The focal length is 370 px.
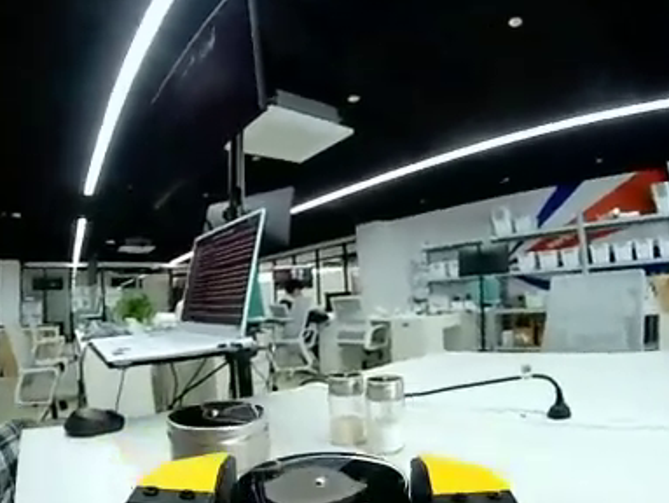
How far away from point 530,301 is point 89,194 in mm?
6217

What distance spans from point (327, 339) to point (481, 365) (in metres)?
3.387

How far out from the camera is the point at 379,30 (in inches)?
95.79

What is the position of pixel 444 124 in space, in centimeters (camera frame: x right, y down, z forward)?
(120.7, -141.8, 378.0)

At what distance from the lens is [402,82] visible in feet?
10.171

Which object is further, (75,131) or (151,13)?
(75,131)

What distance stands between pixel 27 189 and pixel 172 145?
4.639 m

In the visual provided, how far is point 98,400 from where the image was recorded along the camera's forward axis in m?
1.570

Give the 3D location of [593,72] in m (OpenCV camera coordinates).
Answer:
(2.405, -1.759, 2.518)

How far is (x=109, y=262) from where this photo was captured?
4872mm

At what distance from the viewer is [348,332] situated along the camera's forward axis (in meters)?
3.960

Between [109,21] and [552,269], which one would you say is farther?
[552,269]

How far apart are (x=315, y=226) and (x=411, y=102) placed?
2.890 meters

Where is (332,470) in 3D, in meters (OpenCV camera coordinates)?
(0.000, 0.070, 0.103)

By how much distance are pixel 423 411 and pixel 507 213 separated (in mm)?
5163

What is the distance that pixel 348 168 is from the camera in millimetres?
4801

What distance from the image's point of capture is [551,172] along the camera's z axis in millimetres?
4708

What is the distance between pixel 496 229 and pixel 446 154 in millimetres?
1756

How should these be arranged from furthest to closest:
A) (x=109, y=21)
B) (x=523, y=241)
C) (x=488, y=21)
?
(x=523, y=241) → (x=488, y=21) → (x=109, y=21)

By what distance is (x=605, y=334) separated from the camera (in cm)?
107.5

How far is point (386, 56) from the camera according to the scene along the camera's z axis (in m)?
2.741

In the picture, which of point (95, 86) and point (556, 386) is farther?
point (95, 86)

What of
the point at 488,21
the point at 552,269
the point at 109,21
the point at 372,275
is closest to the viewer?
the point at 109,21
